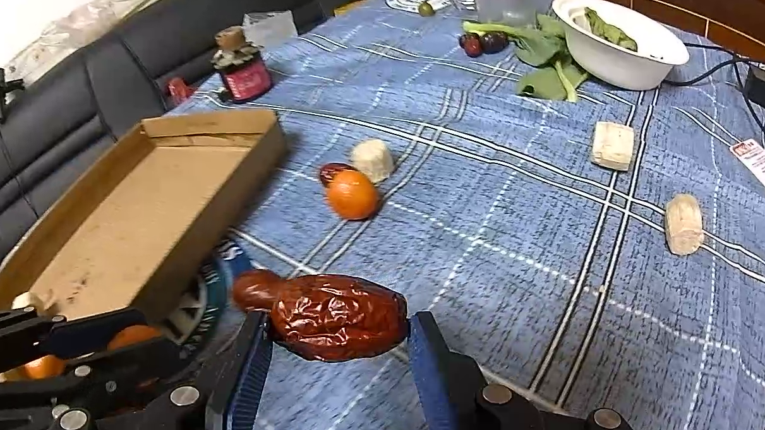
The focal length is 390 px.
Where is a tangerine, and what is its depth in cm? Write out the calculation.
Location: (350, 192)
Opposite edges: (333, 176), (371, 214)
Apparent size = sqrt((371 - 333)**2 + (214 - 176)**2) = 54 px
True size ~ 3.4 cm
Depth = focal length * true size / apparent size = 390 * 3.4 / 54 = 24.6 cm
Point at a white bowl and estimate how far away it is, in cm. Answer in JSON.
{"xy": [641, 70], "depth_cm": 24.9}
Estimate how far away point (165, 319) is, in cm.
24.0
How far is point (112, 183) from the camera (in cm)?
38.1
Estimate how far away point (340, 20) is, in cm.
56.2
